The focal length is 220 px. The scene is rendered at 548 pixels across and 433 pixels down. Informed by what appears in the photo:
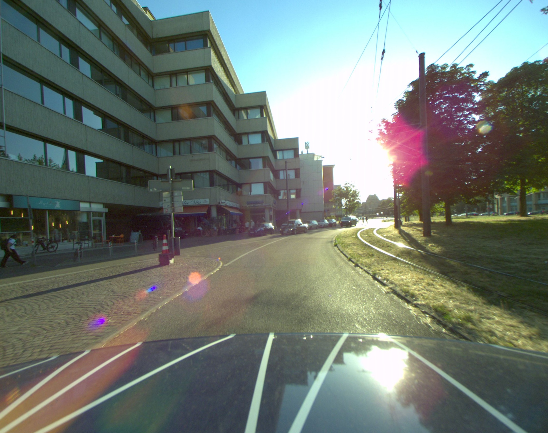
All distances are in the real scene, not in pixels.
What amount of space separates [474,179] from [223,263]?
2023 cm

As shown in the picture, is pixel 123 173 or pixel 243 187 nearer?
pixel 123 173

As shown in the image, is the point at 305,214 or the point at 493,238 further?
the point at 305,214

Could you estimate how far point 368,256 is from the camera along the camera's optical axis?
9287 millimetres

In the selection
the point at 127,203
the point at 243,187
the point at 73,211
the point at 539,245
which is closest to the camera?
the point at 539,245

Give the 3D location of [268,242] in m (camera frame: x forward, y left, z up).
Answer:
(17.44, 0.47, -2.05)

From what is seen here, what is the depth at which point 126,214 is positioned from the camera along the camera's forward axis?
79.3ft

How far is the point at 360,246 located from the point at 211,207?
18.1 metres

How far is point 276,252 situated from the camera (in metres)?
11.6

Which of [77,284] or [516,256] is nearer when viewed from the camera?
[77,284]

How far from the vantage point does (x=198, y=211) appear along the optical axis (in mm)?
24476

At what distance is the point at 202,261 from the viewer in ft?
30.7

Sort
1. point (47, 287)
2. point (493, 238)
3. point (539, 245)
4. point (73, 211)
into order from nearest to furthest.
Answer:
point (47, 287), point (539, 245), point (493, 238), point (73, 211)

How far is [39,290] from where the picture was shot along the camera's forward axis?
6071 millimetres

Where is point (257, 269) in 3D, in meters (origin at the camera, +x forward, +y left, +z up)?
(7.57, 0.58, -1.85)

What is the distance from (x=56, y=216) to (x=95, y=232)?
142 inches

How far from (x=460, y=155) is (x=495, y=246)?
9.49 m

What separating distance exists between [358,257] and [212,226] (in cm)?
1895

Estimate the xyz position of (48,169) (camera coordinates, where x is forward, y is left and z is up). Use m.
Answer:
(14.08, 14.49, 3.02)

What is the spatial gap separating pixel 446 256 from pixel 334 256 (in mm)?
4237

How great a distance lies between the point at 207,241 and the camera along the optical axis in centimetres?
2000

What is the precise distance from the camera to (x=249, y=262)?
891cm

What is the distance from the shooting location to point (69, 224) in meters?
18.3
